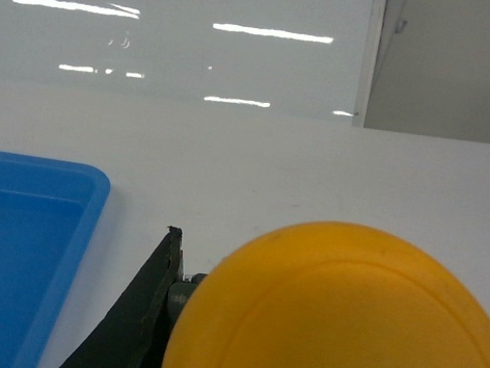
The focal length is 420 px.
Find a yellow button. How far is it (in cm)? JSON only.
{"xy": [343, 315], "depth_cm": 6.3}
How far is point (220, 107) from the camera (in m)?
0.615
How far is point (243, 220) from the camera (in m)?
0.415
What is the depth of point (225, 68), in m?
0.613
